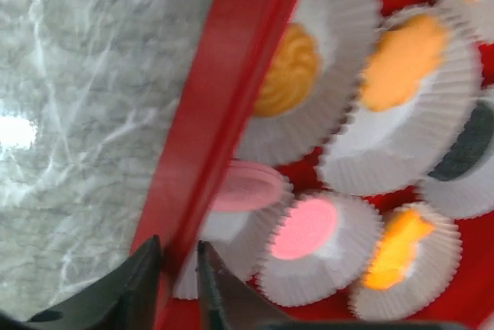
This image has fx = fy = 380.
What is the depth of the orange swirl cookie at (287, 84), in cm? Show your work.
Real span ≈ 3.4 cm
Endpoints: (276, 114), (307, 34)
Span in pixels = √((307 − 276)² + (114 − 34)²) = 86 px
Distance = focal length × real span ÷ span in pixels = 380 × 3.4 ÷ 86 = 15.0 cm
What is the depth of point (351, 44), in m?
0.157
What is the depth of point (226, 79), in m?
0.120
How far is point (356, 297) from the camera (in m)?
0.239
